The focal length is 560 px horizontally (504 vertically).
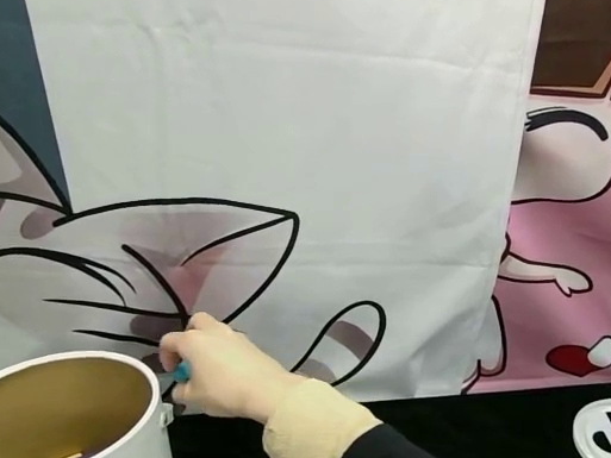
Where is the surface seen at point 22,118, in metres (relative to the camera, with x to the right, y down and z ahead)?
(-0.284, -0.124, 0.608)

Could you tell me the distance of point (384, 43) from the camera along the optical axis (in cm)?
57.1

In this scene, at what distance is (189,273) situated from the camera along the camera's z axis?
68.4cm

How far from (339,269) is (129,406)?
284mm

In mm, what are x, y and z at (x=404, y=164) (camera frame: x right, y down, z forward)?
(114, -82, 627)

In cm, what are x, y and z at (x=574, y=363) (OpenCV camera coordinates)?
(39.9, 22.2, 77.8)

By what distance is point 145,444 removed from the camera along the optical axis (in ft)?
1.637

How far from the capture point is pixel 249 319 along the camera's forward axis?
2.367 ft

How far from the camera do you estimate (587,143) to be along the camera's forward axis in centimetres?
61.0

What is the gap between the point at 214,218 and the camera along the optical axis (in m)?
0.655

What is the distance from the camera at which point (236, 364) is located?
44.6 cm

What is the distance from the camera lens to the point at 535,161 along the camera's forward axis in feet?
2.111

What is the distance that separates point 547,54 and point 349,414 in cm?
46.5

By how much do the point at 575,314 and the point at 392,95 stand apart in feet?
1.454

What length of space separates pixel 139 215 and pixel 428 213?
1.088 feet

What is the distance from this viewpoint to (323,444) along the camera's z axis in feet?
1.226

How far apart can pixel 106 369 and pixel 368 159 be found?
14.41 inches
